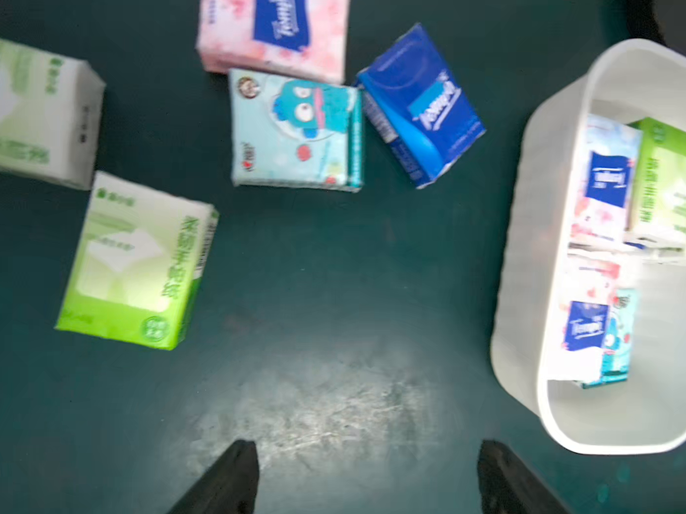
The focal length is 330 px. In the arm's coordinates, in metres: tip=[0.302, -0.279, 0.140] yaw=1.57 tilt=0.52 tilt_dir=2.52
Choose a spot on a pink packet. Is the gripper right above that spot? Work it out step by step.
Pink packet: pixel (278, 31)
Where the gripper would land: (310, 349)
Gap right in the image ≈ -0.019 m
Gap up in the image ≈ 0.165 m
Image right, in the arm's axes = (cos(yaw), sin(yaw)) = (cos(1.57), sin(1.57)) = (0.001, 1.000)
Image up, in the arm's axes = (-sin(yaw), cos(yaw)) = (-1.000, 0.001)
Move = gap right · image right + gap up · image up = -0.019 · (0.001, 1.000) + 0.165 · (-1.000, 0.001) = (-0.165, -0.019) m
New position = tip + move = (0.302, -0.279) + (-0.165, -0.019) = (0.137, -0.298) m
Length of the move = √((-0.165)² + (-0.019)²) = 0.166 m
Lined up (within 0.02 m)? 0.166 ≥ 0.02, so no
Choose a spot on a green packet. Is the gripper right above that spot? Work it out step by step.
Green packet: pixel (146, 236)
Where the gripper would land: (310, 349)
Gap right in the image ≈ -0.082 m
Gap up in the image ≈ 0.065 m
Image right, in the arm's axes = (cos(yaw), sin(yaw)) = (cos(1.57), sin(1.57)) = (0.001, 1.000)
Image up, in the arm's axes = (-sin(yaw), cos(yaw)) = (-1.000, 0.001)
Move = gap right · image right + gap up · image up = -0.082 · (0.001, 1.000) + 0.065 · (-1.000, 0.001) = (-0.065, -0.082) m
New position = tip + move = (0.302, -0.279) + (-0.065, -0.082) = (0.237, -0.361) m
Length of the move = √((-0.065)² + (-0.082)²) = 0.105 m
Lined up (within 0.02 m)? 0.105 ≥ 0.02, so no
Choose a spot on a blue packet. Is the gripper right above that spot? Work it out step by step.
Blue packet: pixel (419, 110)
Where the gripper would land: (310, 349)
Gap right in the image ≈ 0.062 m
Gap up in the image ≈ 0.138 m
Image right, in the arm's axes = (cos(yaw), sin(yaw)) = (cos(1.57), sin(1.57)) = (0.001, 1.000)
Image up, in the arm's axes = (-sin(yaw), cos(yaw)) = (-1.000, 0.001)
Move = gap right · image right + gap up · image up = 0.062 · (0.001, 1.000) + 0.138 · (-1.000, 0.001) = (-0.138, 0.062) m
New position = tip + move = (0.302, -0.279) + (-0.138, 0.062) = (0.164, -0.217) m
Length of the move = √((-0.138)² + 0.062²) = 0.151 m
Lined up (within 0.02 m)? 0.151 ≥ 0.02, so no
